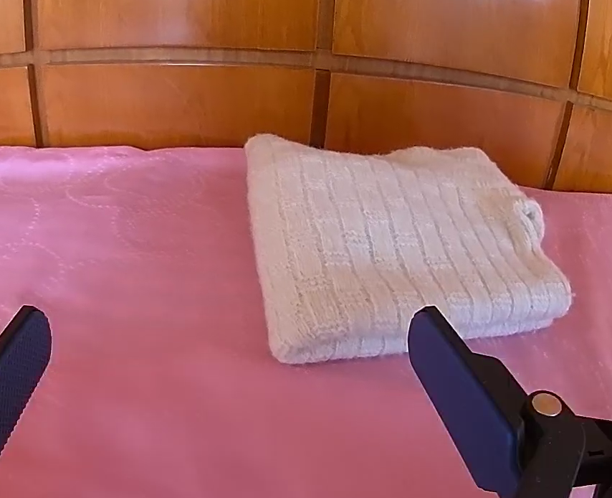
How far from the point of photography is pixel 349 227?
310 mm

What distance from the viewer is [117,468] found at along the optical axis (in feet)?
0.66

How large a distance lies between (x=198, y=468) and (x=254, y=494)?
33 mm

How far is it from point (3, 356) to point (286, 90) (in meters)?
0.51

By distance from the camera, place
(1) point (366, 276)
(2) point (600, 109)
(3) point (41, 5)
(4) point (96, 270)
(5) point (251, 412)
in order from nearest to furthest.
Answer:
(5) point (251, 412) < (1) point (366, 276) < (4) point (96, 270) < (3) point (41, 5) < (2) point (600, 109)

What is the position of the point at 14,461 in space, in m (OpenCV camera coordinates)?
(-0.149, 0.123, 0.186)

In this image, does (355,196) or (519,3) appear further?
(519,3)

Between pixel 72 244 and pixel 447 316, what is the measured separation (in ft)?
1.00

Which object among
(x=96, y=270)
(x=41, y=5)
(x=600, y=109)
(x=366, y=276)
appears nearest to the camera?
(x=366, y=276)

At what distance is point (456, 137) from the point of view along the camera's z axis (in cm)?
58.7

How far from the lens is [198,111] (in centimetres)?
54.1

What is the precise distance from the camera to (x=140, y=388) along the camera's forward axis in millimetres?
246

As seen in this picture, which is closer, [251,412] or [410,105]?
[251,412]

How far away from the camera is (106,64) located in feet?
1.62

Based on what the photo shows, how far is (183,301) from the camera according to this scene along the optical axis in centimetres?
31.4

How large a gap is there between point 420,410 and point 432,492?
0.06 m

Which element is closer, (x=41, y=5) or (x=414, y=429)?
(x=414, y=429)

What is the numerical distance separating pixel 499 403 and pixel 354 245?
224 millimetres

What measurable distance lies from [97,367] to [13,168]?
0.35 metres

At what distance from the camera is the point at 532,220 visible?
0.34m

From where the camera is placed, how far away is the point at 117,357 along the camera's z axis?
0.866 feet

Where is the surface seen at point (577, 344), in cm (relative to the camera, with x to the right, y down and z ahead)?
(21.8, 8.1, 30.4)

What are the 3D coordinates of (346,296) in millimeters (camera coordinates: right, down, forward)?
(25, 29, 269)
